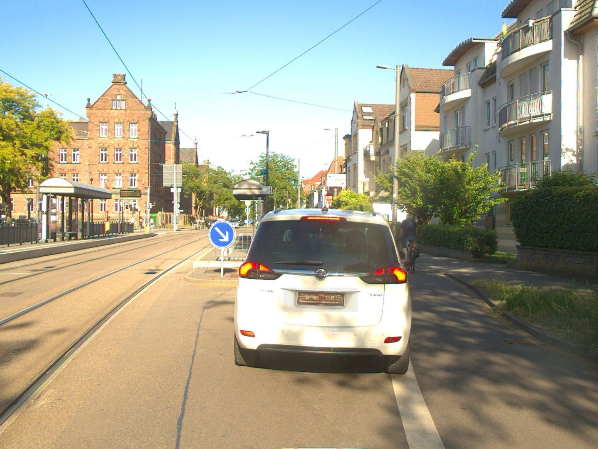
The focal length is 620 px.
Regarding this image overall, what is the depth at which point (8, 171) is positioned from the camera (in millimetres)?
50750

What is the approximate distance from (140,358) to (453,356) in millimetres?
3579

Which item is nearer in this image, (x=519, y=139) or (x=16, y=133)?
(x=519, y=139)

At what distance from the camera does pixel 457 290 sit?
576 inches

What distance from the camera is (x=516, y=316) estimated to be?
10240 mm

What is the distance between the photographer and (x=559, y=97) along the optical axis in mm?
25208

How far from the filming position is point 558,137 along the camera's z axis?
25.3 metres

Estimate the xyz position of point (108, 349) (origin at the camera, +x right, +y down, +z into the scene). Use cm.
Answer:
(-227, 141, 738)

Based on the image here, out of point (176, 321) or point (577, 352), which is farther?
point (176, 321)

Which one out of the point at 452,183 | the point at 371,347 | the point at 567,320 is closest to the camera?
the point at 371,347

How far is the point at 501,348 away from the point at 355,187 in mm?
61421

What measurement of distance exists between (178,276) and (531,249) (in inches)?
409

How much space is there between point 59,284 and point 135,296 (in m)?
3.17

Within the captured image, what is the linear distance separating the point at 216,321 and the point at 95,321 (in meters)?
1.85

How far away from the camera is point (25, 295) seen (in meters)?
12.5

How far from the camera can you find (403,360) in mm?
6174

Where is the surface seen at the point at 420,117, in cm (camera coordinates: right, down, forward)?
(978, -816, 4985)

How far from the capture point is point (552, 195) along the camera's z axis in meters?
17.1

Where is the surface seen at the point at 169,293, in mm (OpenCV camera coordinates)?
(-2643, 1352, 12706)

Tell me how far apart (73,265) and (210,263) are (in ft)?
19.4

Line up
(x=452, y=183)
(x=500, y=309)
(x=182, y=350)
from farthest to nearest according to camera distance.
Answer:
1. (x=452, y=183)
2. (x=500, y=309)
3. (x=182, y=350)

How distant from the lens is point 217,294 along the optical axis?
41.4 feet

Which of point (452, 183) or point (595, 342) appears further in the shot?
point (452, 183)
